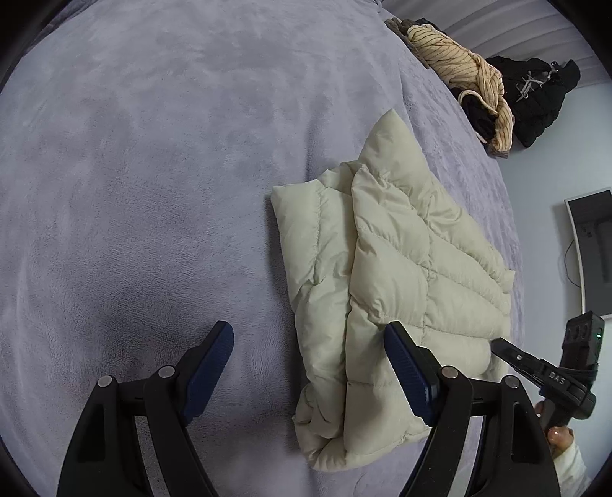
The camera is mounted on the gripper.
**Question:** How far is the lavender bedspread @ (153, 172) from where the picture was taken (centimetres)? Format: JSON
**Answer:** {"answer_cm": 11.9}

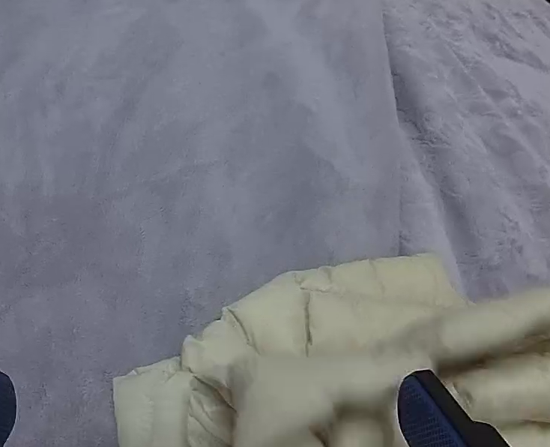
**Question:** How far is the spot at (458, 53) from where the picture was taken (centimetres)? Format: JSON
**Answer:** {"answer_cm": 47.8}

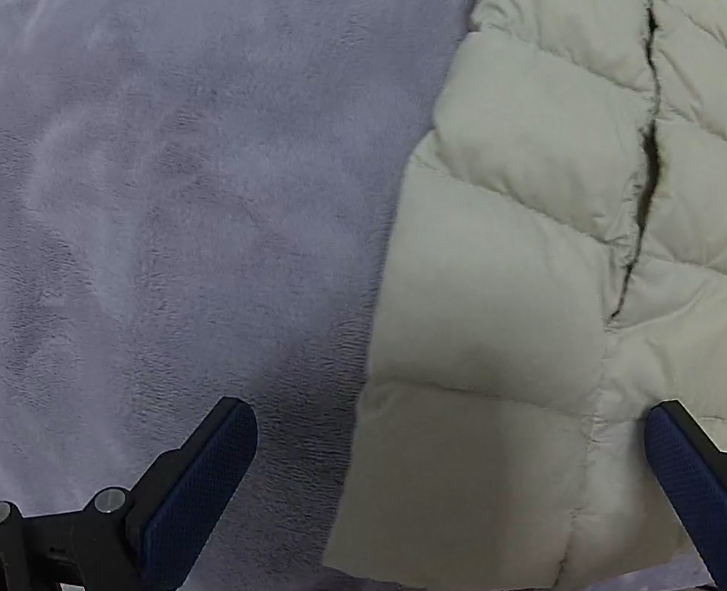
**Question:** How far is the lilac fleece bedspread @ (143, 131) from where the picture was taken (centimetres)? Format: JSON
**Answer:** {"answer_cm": 14.4}

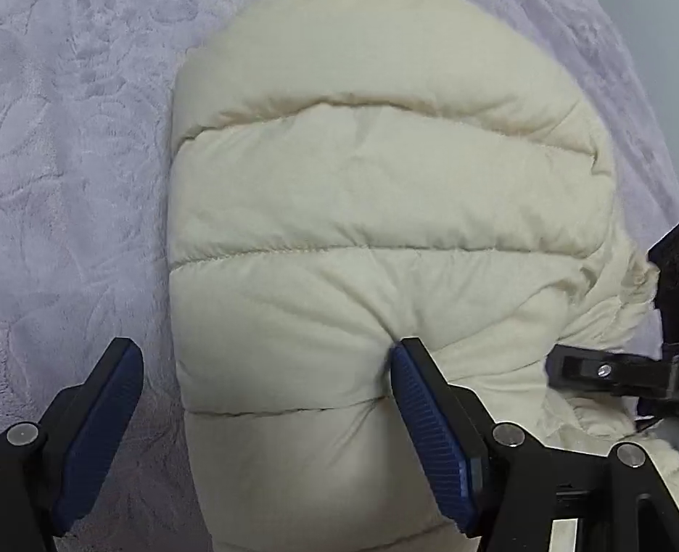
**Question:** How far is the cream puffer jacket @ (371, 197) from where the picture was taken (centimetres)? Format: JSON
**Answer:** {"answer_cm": 12.2}

